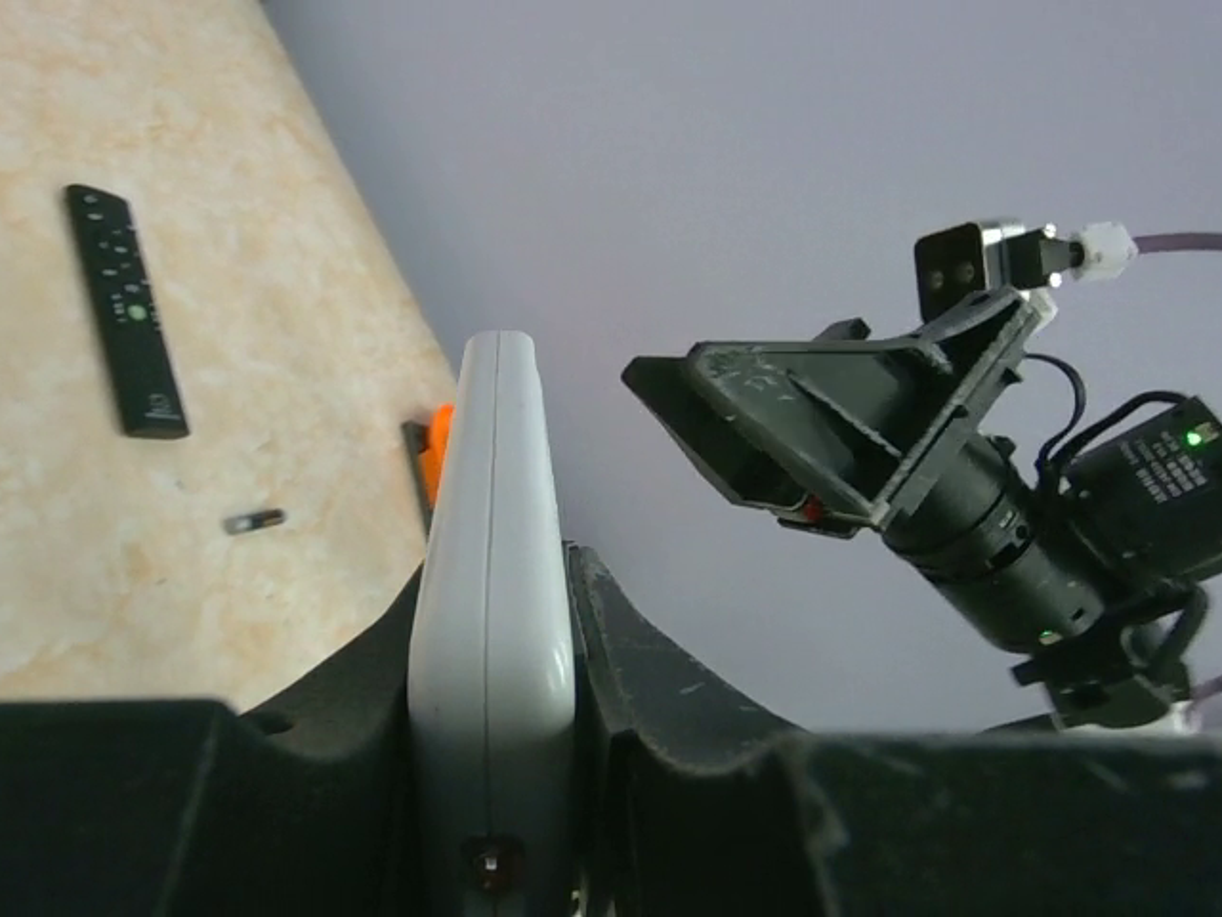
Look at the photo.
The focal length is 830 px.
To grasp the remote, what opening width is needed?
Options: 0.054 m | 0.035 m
0.035 m
